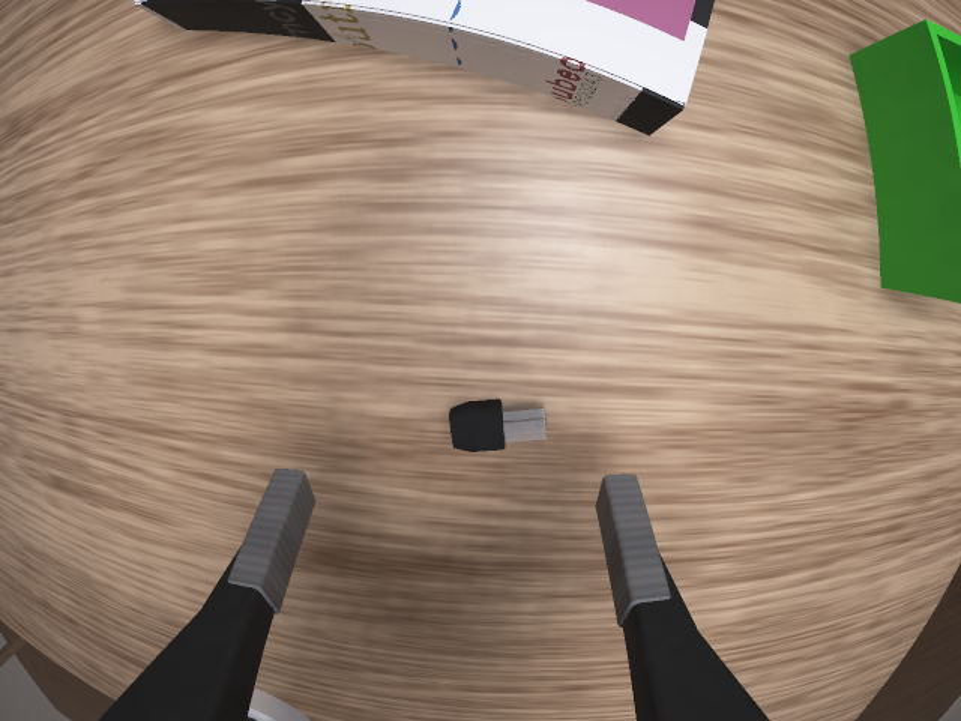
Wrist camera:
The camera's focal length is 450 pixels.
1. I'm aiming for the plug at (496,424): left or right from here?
right
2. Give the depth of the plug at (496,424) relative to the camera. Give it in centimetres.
roughly 15.3 cm
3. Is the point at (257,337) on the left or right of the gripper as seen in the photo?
left
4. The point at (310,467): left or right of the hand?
left
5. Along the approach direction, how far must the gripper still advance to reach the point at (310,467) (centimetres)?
roughly 4.6 cm
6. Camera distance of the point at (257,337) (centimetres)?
roughly 16.3 cm
